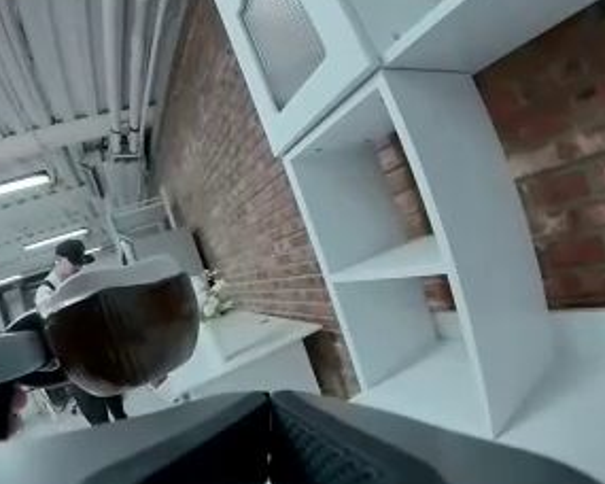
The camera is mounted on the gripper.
Input: does the spot at pixel column 546, row 359 sit closer to the lens than the spot at pixel column 383, row 177 does
True or false?
Output: true
Input: How far off is the spot at pixel column 357, row 94 from whoever took this picture in m?
Output: 0.40 m
Input: Depth-wise, which is further back, the spot at pixel column 43, row 149 or the spot at pixel column 253, row 347?
Output: the spot at pixel column 43, row 149
Input: How far does the spot at pixel column 43, row 149 sit from the spot at pixel column 383, row 177 in m?
Output: 3.23 m
